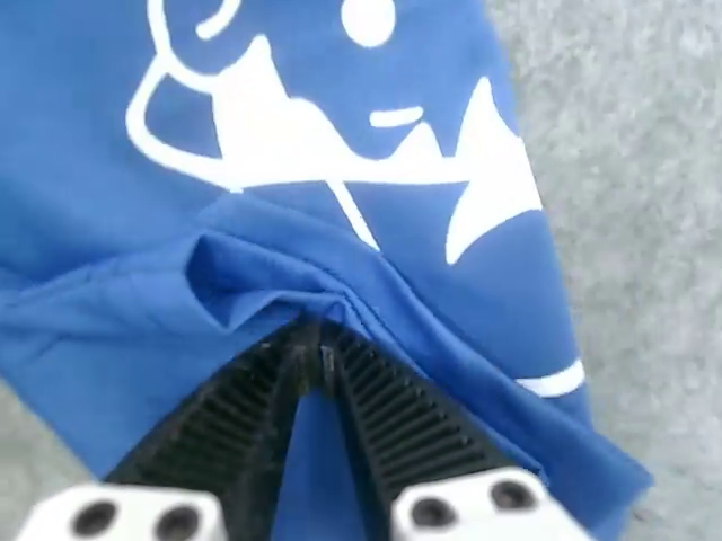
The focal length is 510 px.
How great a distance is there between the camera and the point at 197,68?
11.3cm

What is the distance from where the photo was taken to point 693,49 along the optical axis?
0.383ft

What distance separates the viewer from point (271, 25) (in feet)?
0.36

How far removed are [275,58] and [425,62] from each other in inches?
1.30

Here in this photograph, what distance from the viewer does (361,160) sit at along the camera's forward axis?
11.9cm

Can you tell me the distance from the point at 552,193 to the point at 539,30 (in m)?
0.04

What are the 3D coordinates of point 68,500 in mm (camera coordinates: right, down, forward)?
(-41, 34, 73)

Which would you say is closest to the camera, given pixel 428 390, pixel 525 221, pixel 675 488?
pixel 428 390

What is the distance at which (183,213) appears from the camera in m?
0.12

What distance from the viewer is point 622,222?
0.13 meters

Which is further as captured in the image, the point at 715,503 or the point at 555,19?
the point at 715,503

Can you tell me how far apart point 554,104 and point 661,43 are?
27 mm

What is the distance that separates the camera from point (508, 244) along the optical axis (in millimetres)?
124

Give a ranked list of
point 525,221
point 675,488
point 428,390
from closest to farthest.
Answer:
point 428,390
point 525,221
point 675,488

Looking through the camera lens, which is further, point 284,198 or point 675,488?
point 675,488

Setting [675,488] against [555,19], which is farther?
[675,488]

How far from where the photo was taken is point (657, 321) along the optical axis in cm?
13.7

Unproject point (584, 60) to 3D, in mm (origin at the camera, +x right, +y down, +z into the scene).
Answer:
(51, -45, 115)

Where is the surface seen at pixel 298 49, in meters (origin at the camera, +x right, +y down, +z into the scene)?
(-0.012, -0.047, 0.113)

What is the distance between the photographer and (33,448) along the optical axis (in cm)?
12.9

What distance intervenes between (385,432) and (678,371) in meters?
0.10

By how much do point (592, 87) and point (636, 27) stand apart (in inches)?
0.60
